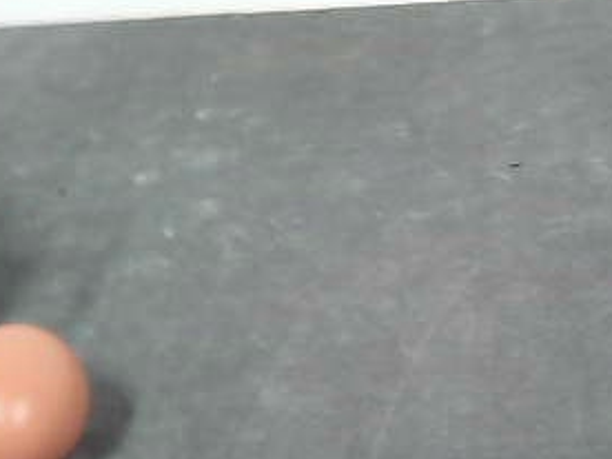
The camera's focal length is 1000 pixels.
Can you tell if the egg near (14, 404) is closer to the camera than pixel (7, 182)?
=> Yes
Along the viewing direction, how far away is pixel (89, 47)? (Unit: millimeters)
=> Roughly 704 mm
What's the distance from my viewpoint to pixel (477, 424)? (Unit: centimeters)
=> Roughly 31.7 cm
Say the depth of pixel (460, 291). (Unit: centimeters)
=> Roughly 39.0 cm
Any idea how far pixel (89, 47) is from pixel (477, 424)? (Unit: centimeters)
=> Roughly 47.2 cm
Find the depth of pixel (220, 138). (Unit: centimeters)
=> Roughly 54.8 cm
